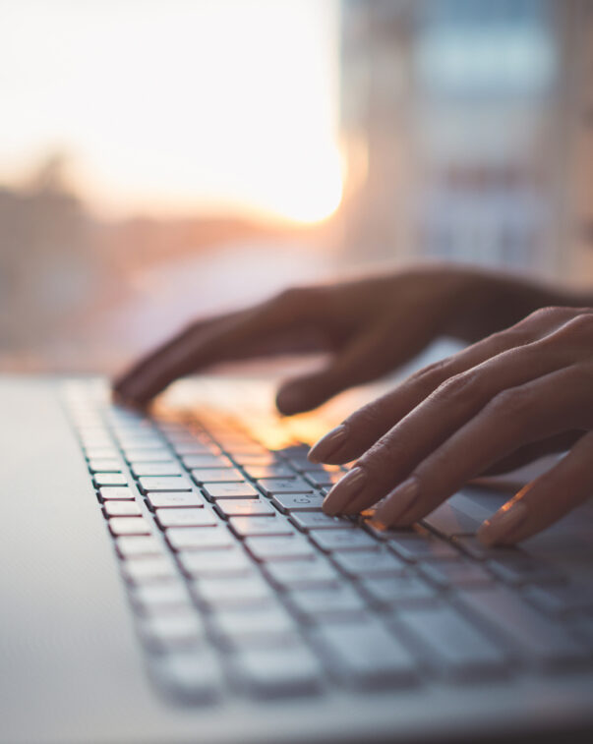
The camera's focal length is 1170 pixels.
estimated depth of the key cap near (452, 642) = 0.25 m
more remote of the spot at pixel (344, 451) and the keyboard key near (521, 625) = The spot at pixel (344, 451)
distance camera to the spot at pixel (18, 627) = 0.25 m
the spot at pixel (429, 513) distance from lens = 0.33 m
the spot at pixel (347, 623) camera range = 0.26 m
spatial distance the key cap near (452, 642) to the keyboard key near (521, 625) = 0.02 m
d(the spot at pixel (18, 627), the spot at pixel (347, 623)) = 0.07 m
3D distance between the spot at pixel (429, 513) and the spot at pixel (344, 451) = 0.06 m
